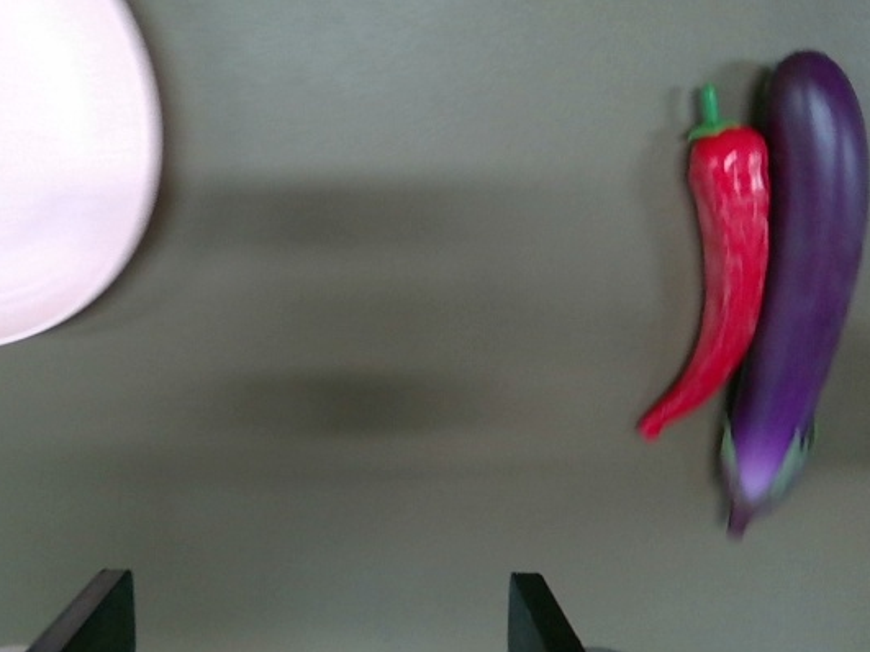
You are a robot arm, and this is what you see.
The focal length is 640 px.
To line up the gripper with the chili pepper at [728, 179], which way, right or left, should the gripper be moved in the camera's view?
Right.
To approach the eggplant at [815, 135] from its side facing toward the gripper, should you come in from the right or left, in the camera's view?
Left.
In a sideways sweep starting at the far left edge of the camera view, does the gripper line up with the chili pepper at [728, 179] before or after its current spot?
After.
